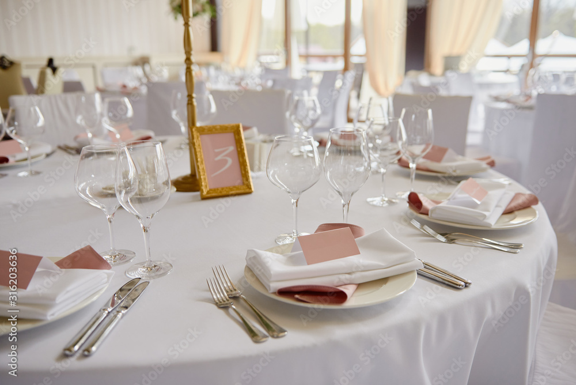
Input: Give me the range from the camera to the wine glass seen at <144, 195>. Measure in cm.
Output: Estimated at 114.3 centimetres.
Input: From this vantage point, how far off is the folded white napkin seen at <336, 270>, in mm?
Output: Estimated at 1089 millimetres.
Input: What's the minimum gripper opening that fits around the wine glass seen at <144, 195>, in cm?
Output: 8.6 centimetres wide.
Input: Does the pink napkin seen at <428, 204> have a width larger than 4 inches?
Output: Yes
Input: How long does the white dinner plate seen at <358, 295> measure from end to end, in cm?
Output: It comes to about 24.4 centimetres.
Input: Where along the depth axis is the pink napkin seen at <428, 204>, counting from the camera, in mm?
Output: Around 1454 millimetres.
